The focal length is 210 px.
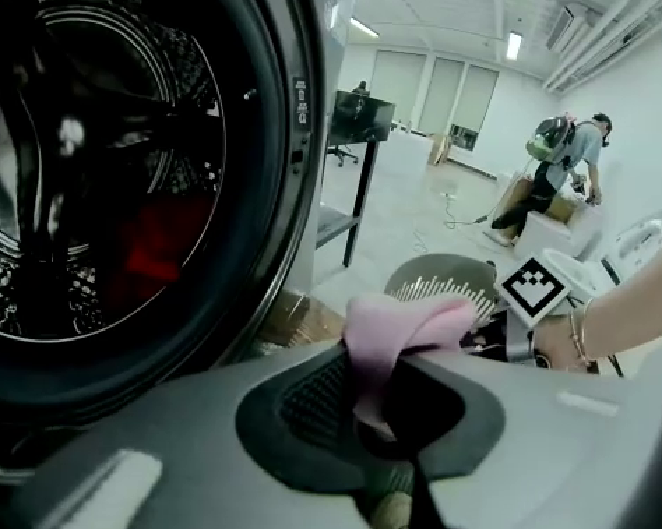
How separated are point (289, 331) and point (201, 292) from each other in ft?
0.948

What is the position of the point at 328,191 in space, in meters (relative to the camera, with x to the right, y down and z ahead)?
(-0.033, -0.731, 2.057)

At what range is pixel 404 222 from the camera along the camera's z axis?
5.672ft

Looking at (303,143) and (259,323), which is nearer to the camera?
(303,143)

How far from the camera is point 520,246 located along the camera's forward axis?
4.712 feet

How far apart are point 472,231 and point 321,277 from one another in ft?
5.300

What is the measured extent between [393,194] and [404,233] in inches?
31.88

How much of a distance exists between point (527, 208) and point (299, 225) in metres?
2.278

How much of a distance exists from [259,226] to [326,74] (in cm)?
19.7

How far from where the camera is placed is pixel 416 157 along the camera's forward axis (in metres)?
2.599

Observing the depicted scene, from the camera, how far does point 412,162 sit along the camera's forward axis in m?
2.665

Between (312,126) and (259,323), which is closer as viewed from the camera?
(312,126)

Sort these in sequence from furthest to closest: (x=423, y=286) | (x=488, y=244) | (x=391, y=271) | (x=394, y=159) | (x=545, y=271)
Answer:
(x=394, y=159), (x=488, y=244), (x=391, y=271), (x=423, y=286), (x=545, y=271)

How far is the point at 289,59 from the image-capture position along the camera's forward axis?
15.0 cm

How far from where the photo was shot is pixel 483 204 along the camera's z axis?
2364mm

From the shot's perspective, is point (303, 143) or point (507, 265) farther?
point (507, 265)

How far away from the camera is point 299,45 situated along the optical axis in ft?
0.473

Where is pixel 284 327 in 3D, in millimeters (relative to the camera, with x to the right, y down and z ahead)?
(-102, 136, 457)

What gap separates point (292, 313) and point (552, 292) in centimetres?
45.0

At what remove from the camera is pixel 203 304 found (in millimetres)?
243

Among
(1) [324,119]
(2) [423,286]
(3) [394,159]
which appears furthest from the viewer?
(3) [394,159]

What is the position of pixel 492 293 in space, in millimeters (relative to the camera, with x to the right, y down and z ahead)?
(357, 77, 394)

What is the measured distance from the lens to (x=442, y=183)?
2761 millimetres
